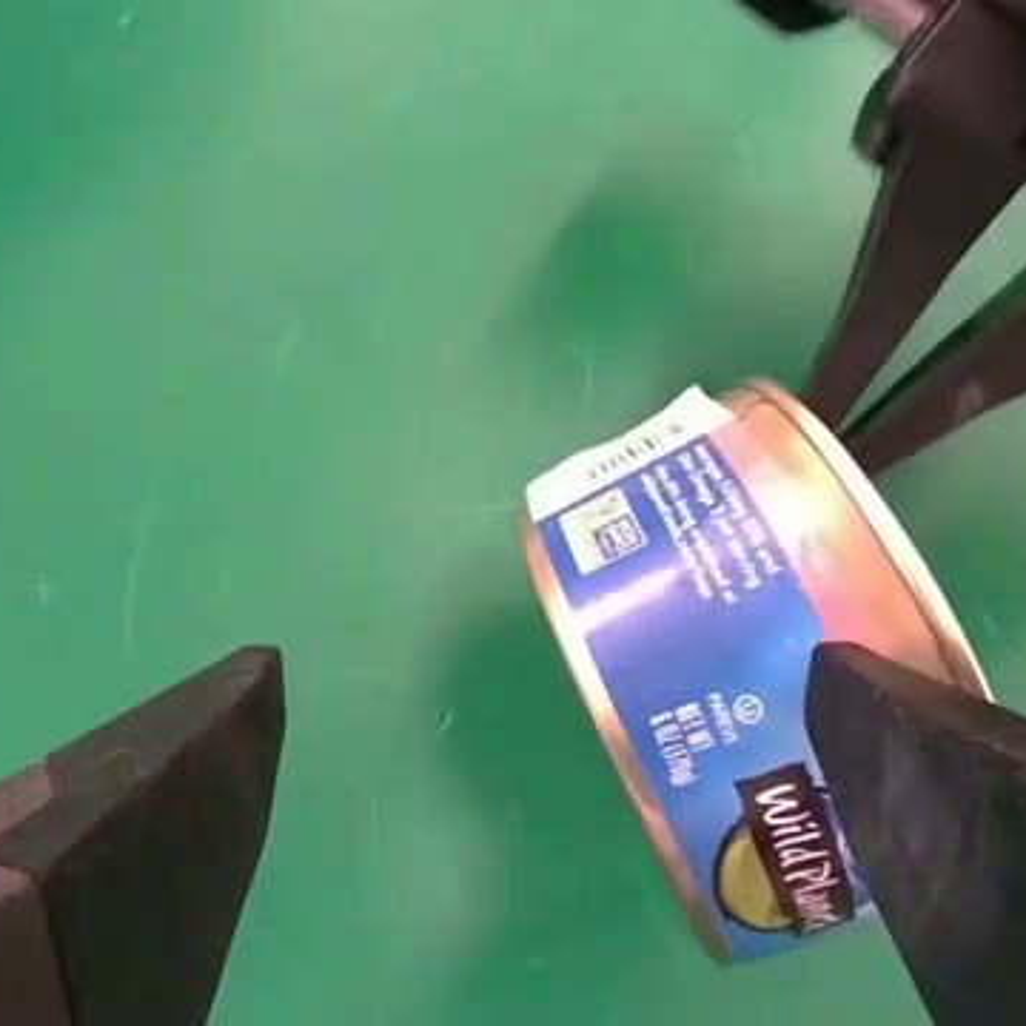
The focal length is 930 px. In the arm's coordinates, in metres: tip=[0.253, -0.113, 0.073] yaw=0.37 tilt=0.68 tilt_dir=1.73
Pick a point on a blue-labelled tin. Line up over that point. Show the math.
Blue-labelled tin: pixel (745, 685)
Going straight down, the gripper lands at: (450, 739)
Gap right in the picture ≈ 0.025 m
Gap up in the picture ≈ 0.000 m
Picture right, in the arm's axes = (cos(yaw), sin(yaw)) = (cos(0.37), sin(0.37)) = (0.932, 0.362)
Picture up, in the arm's axes = (-sin(yaw), cos(yaw)) = (-0.362, 0.932)
Move = gap right × picture right + gap up × picture up = 0.025 × (0.932, 0.362) + 0.000 × (-0.362, 0.932) = (0.023, 0.009) m
New position = tip + move = (0.253, -0.113) + (0.023, 0.009) = (0.276, -0.104) m
Length of the move = √(0.023² + 0.009²) = 0.025 m
Already lined up (within 0.02 m)? 0.025 ≥ 0.02, so no
